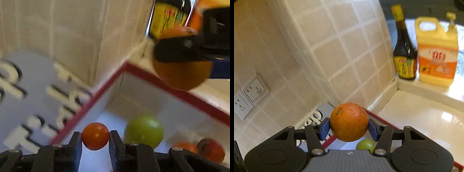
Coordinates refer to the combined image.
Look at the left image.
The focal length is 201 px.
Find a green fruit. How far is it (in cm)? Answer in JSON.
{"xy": [144, 130], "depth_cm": 23.0}
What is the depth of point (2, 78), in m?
0.266
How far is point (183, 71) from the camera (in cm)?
14.7
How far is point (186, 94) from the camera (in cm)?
25.8
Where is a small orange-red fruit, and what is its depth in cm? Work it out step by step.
Pixel: (95, 135)
Opposite edges: (90, 123), (100, 148)
Span in pixels = √((100 - 90)² + (148 - 123)²) = 27 px
Actual span ≈ 2.0 cm
Depth = focal length × actual span / span in pixels = 201 × 2.0 / 27 = 14.9 cm
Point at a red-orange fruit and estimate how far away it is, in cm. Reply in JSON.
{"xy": [211, 150], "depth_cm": 22.2}
